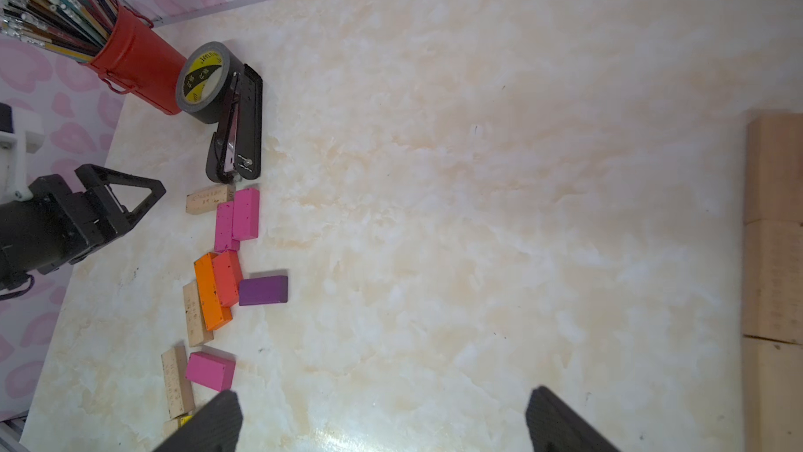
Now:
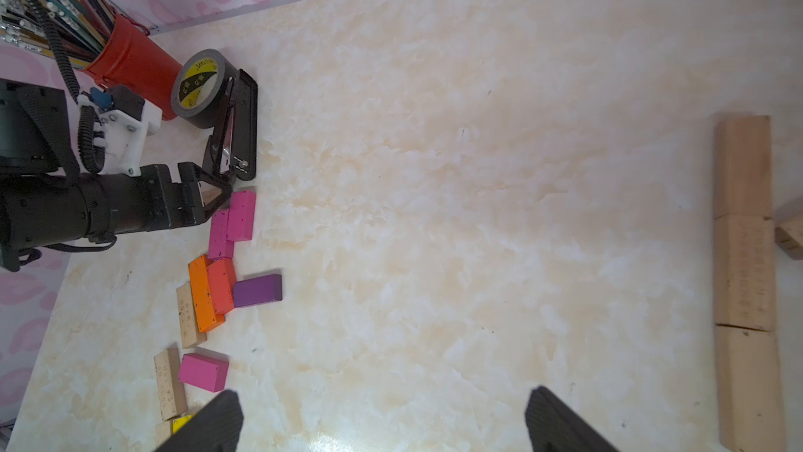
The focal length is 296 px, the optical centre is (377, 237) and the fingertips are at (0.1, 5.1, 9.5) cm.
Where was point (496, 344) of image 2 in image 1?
[508, 350]
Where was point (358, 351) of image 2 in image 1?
[366, 354]
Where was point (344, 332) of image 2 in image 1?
[351, 335]
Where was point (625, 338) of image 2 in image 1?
[645, 347]
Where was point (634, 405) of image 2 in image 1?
[654, 417]
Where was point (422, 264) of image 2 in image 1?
[432, 266]
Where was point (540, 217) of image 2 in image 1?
[556, 219]
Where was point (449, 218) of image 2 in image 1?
[460, 219]
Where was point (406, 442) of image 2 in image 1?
[415, 447]
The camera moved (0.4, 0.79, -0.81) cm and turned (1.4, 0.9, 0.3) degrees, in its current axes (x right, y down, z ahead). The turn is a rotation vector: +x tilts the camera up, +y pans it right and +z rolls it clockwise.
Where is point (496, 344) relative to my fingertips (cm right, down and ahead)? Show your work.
Match in image 1: (508, 350)
Lens distortion: small
Corrected for the turn = (508, 350) rotated by (-1.4, -0.9, -0.3) degrees = (504, 357)
Disparity in y = 357 - 344 = 13 px
Pixels from centre = 357 - 237 = 120 px
Depth = (focal length · move down - pixels from centre · move ahead) / disparity = (296 · 0.79 - 120 · (-0.81)) / 13 = (233.84 - (-97.2)) / 13 = 331.04 / 13 = 25.5 cm
Right of the camera ≈ 10.2 cm
Down from the camera ≈ 8.6 cm
From the fingertips = (right, down, depth) - fingertips = (10.2, 8.6, 25.5) - (0.1, 5.1, 9.5) = (10.1, 3.5, 16.0) cm
Is that point where the fingertips would close? no
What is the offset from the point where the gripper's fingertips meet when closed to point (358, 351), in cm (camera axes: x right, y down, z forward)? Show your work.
Match in image 1: (366, 354)
Lens distortion: small, but non-square pixels can throw off triangulation
Depth ≈ 30.6 cm
Right of the camera ≈ -2.0 cm
Down from the camera ≈ 11.0 cm
From the fingertips = (right, down, depth) - fingertips = (-2.0, 11.0, 30.6) - (0.1, 5.1, 9.5) = (-2.1, 5.9, 21.1) cm
Is that point where the fingertips would close? no
